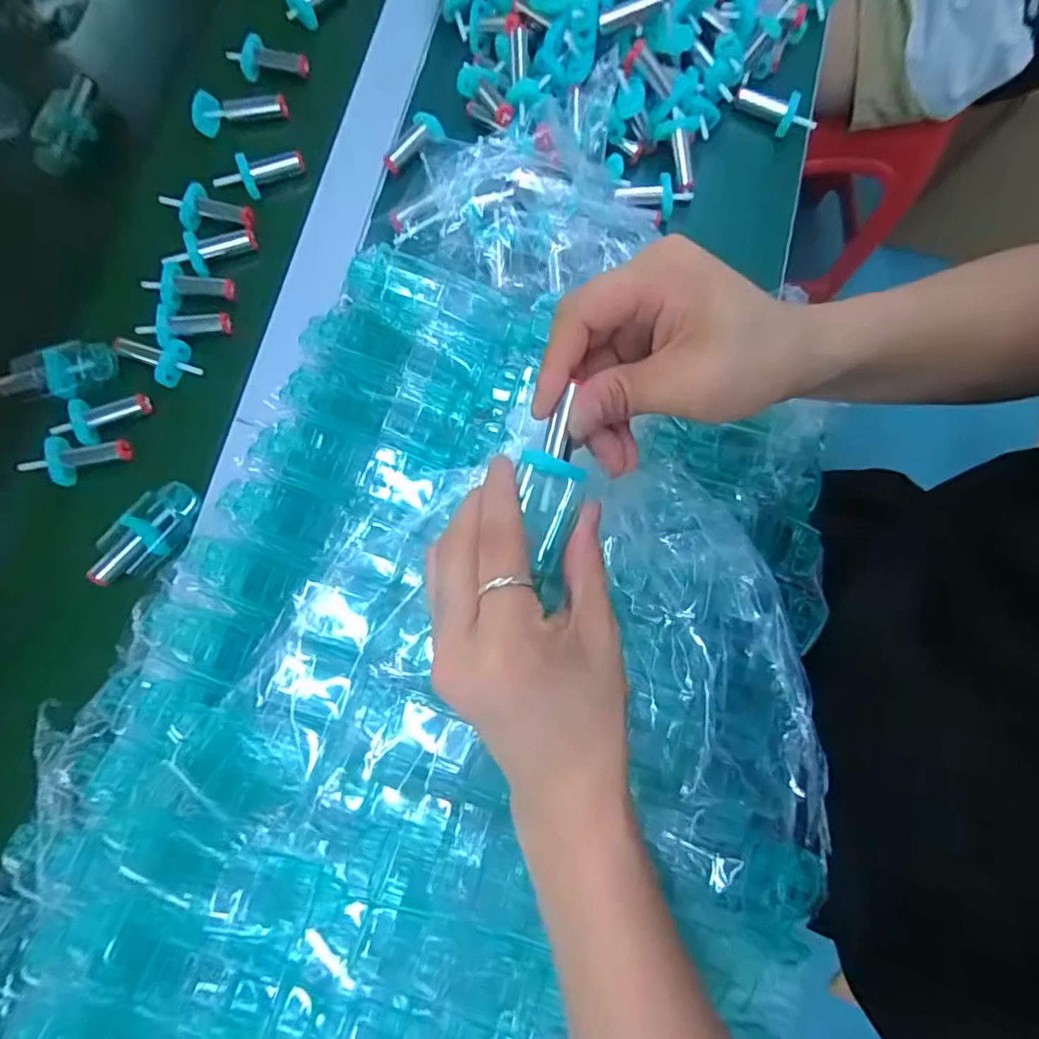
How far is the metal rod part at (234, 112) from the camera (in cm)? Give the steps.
Edges: (190, 110), (289, 115)
Physical span: about 7.4 cm
Span in pixels = sqrt((289 - 190)^2 + (115 - 110)^2) = 99 px
Focal length: about 550 px
Distance = focal length * physical span / span in pixels = 550 * 7.4 / 99 = 41.1 cm
